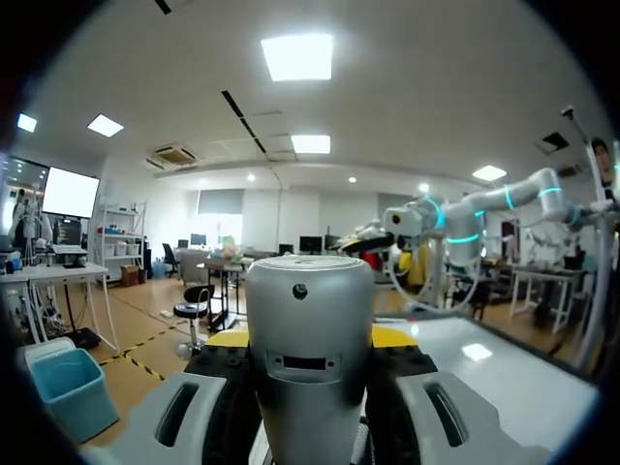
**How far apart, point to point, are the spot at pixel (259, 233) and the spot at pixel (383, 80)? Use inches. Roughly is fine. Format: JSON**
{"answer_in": 162}

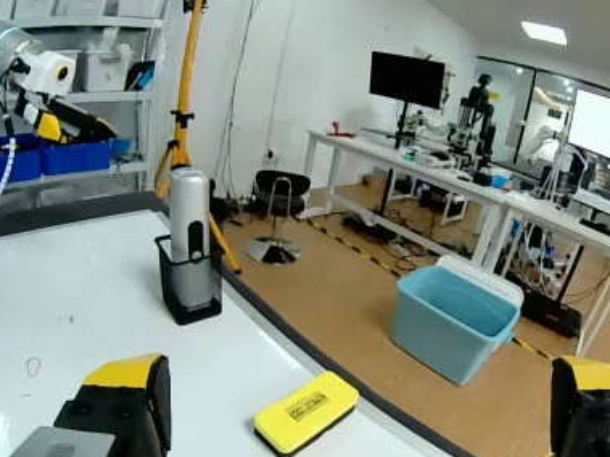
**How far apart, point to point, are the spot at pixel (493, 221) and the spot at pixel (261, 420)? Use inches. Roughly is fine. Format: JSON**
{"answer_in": 67}

